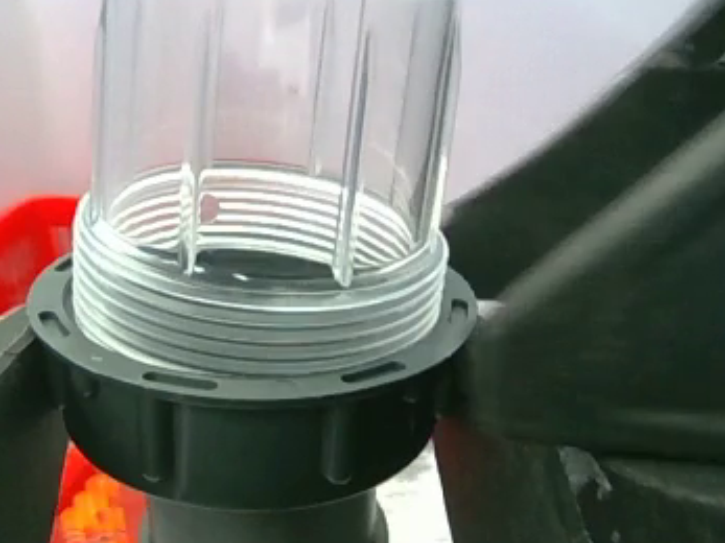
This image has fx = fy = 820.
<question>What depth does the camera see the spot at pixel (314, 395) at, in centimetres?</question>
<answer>~10.1 centimetres</answer>
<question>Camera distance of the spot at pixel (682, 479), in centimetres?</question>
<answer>~7.5 centimetres</answer>
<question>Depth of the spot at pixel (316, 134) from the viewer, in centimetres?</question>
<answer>~9.9 centimetres</answer>
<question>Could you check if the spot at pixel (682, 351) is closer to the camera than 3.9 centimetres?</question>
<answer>no</answer>
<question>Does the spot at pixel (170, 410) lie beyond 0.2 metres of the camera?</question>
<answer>no</answer>
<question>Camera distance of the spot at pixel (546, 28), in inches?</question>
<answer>~27.1 inches</answer>
